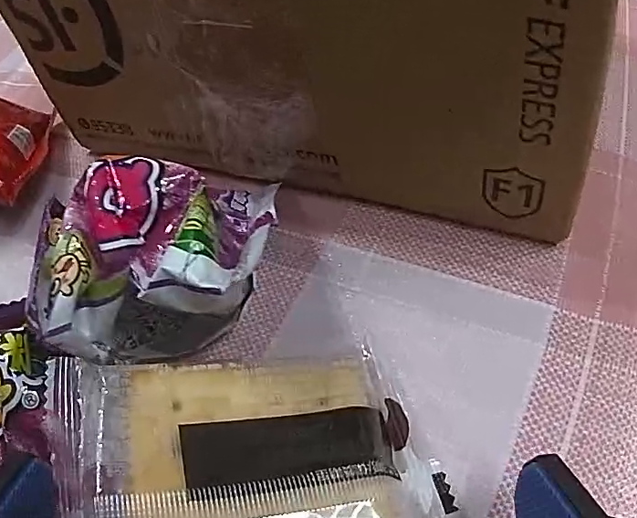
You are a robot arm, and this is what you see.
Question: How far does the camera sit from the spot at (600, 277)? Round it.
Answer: 15 cm.

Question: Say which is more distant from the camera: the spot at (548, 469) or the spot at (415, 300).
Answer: The spot at (415, 300).

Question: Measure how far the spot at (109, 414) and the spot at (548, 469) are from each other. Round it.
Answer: 9 cm.

